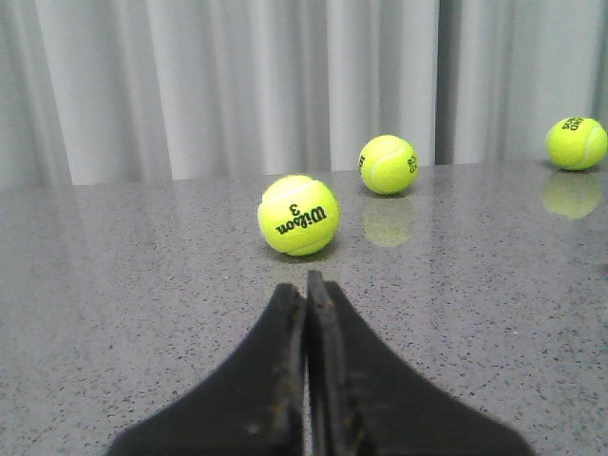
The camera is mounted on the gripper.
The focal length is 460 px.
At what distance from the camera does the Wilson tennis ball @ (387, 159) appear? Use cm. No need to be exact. From where the picture was taken, the Wilson tennis ball @ (387, 159) is about 51 centimeters away.
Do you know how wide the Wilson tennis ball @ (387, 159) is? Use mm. The Wilson tennis ball @ (387, 159) measures 63 millimeters across.
